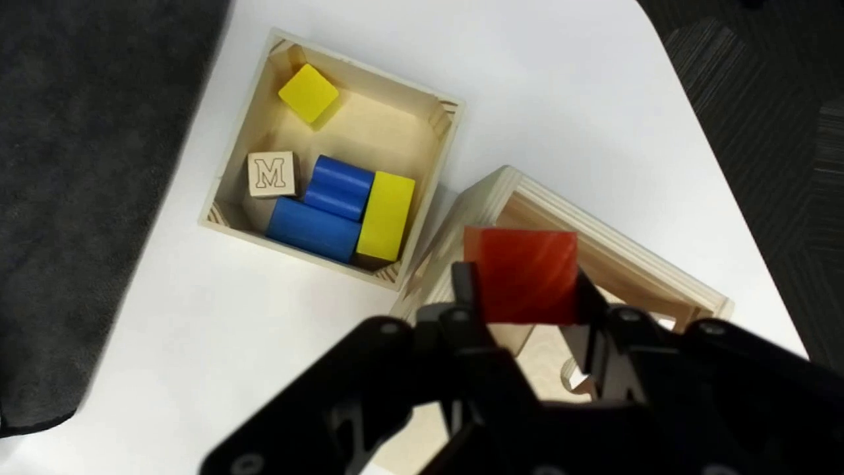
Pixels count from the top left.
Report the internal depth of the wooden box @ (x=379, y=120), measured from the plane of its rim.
60 millimeters
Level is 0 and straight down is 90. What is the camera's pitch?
84 degrees
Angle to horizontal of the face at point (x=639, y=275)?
85 degrees
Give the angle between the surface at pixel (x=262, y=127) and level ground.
86 degrees
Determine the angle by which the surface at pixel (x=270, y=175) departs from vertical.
87 degrees
